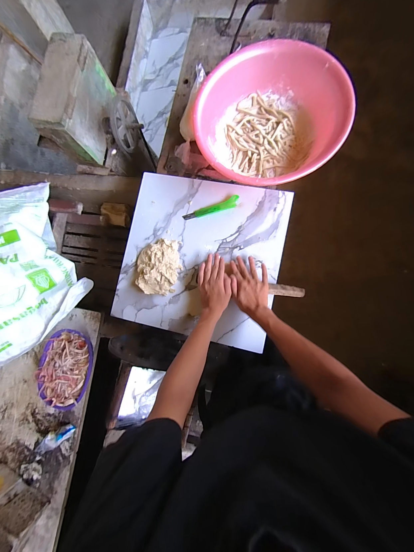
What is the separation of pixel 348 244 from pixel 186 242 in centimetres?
134.4

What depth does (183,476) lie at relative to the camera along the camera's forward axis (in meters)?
0.236

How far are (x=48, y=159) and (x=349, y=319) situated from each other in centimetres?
240.2

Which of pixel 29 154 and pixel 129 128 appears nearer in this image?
pixel 129 128

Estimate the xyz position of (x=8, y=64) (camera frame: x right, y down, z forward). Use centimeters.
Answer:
(-114.8, -122.7, 121.2)

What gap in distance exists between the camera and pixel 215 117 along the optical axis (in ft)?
2.169

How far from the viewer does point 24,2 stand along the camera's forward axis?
3.588 feet

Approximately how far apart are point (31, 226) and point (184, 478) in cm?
98.2

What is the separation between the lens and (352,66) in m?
1.564

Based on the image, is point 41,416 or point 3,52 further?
point 3,52

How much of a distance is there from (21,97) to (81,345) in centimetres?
158.6

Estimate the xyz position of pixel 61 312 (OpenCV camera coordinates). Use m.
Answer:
(-0.583, 0.145, 0.839)

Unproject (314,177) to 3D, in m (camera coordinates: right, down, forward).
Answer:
(0.693, -0.637, 1.351)

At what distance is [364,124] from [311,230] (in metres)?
0.719

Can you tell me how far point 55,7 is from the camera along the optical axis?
3.994ft

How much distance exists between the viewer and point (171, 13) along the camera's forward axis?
1.704m

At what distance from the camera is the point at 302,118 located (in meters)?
0.673

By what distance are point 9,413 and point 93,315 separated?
554 millimetres

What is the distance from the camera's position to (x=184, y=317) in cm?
64.9

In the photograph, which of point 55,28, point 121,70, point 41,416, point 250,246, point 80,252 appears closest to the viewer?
point 250,246

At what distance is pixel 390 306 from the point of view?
1552mm

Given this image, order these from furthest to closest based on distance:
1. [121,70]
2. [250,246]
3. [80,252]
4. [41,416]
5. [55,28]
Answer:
1. [121,70]
2. [55,28]
3. [80,252]
4. [41,416]
5. [250,246]

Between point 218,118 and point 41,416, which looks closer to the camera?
point 218,118
